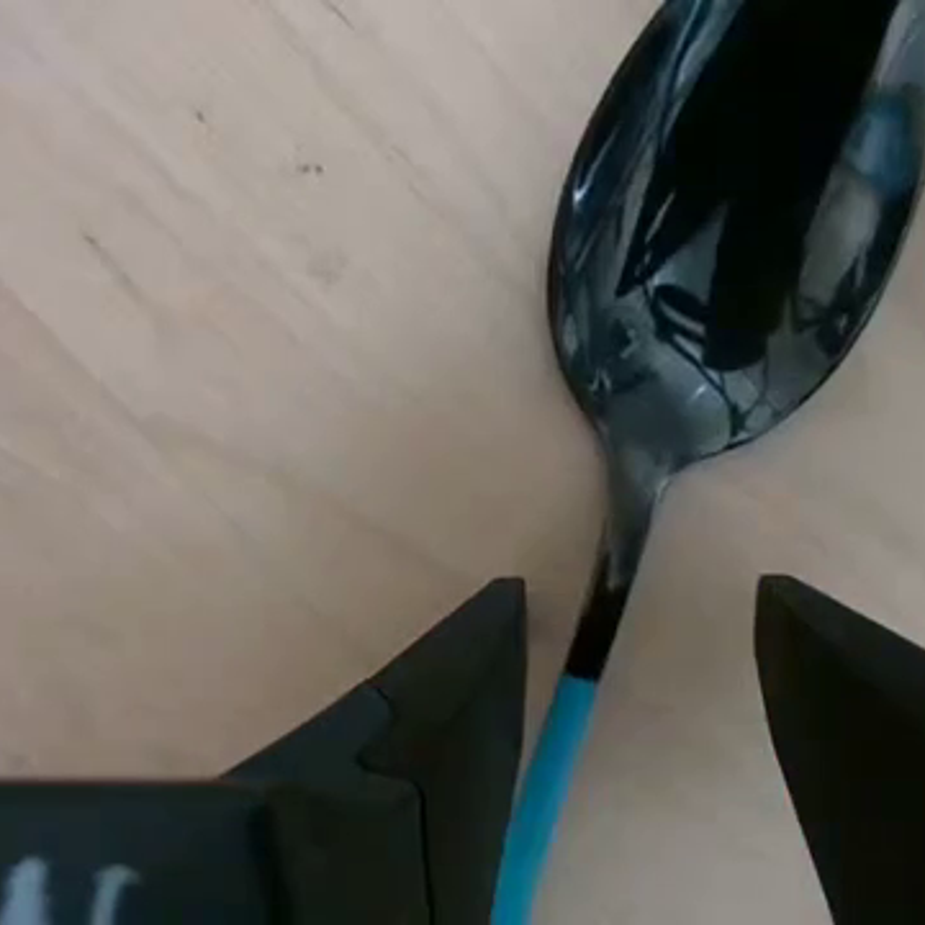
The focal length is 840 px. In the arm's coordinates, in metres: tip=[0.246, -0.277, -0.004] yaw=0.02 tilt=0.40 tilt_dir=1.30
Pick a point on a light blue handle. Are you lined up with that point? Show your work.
Light blue handle: pixel (561, 741)
Spot straight below the gripper: (631, 605)
Gap right in the image ≈ -0.008 m
Gap up in the image ≈ -0.019 m
Image right, in the arm's axes = (cos(yaw), sin(yaw)) = (cos(0.02), sin(0.02)) = (1.000, 0.020)
Image up, in the arm's axes = (-sin(yaw), cos(yaw)) = (-0.020, 1.000)
Move = gap right × image right + gap up × image up = -0.008 × (1.000, 0.020) + (-0.019) × (-0.020, 1.000) = (-0.008, -0.019) m
Target = tip + move = (0.246, -0.277) + (-0.008, -0.019) = (0.238, -0.296) m
Distance to move = √((-0.008)² + (-0.019)²) = 0.021 m
Lined up (within 0.02 m)? 0.021 ≥ 0.02, so no
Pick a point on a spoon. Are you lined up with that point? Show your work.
Spoon: pixel (748, 168)
Spot straight below the gripper: (631, 605)
Gap right in the image ≈ 0.012 m
Gap up in the image ≈ 0.055 m
Image right, in the arm's axes = (cos(yaw), sin(yaw)) = (cos(0.02), sin(0.02)) = (1.000, 0.020)
Image up, in the arm's axes = (-sin(yaw), cos(yaw)) = (-0.020, 1.000)
Move = gap right × image right + gap up × image up = 0.012 × (1.000, 0.020) + 0.055 × (-0.020, 1.000) = (0.011, 0.055) m
Target = tip + move = (0.246, -0.277) + (0.011, 0.055) = (0.257, -0.222) m
Distance to move = √(0.011² + 0.055²) = 0.056 m
Lined up (within 0.02 m)? 0.056 ≥ 0.02, so no
